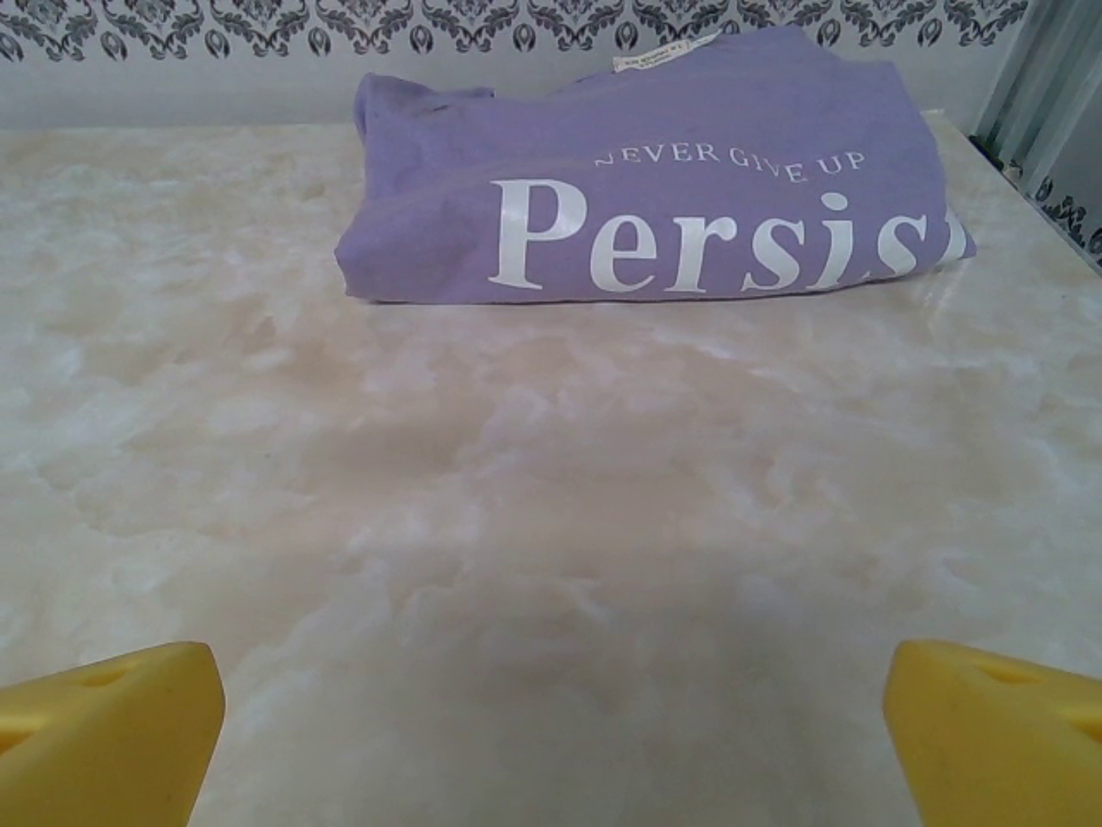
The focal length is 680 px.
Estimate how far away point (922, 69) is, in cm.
40.7
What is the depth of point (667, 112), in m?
0.293
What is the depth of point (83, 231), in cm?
33.0
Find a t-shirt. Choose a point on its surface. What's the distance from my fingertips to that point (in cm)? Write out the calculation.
Where the fingertips would meet: pixel (555, 676), depth ≈ 9.3 cm
T-shirt: pixel (663, 173), depth ≈ 26.1 cm
Ahead = object depth - fingertip depth = 26.1 - 9.3 = 16.8 cm
Right of the fingertips ≈ 4.3 cm
Down from the fingertips ≈ -13.1 cm
Straight-line distance = √(ahead² + right² + down²) = √(16.8² + 4.3² + (-13.1)²) = 21.7 cm
